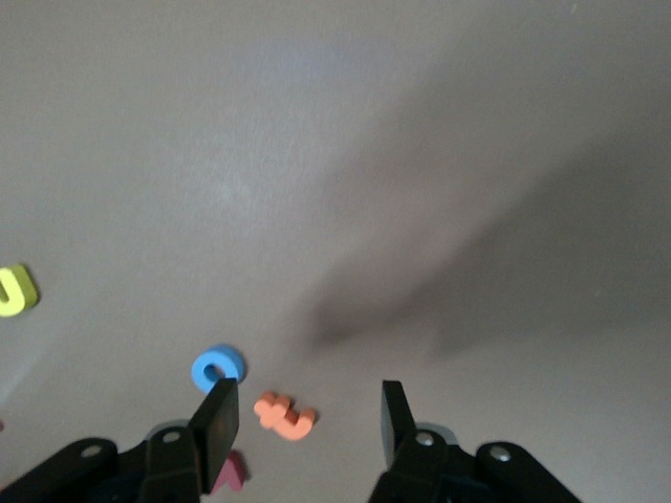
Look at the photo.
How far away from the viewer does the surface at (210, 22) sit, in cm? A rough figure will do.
17 cm from the camera.
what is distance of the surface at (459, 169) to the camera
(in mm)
Around 175 mm.
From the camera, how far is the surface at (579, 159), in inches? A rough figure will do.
Somewhere near 7 in.
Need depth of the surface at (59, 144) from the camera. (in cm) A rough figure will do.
Somewhere near 19 cm.
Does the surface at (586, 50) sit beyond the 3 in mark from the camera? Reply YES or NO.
YES
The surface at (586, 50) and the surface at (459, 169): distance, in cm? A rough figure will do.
They're about 7 cm apart.
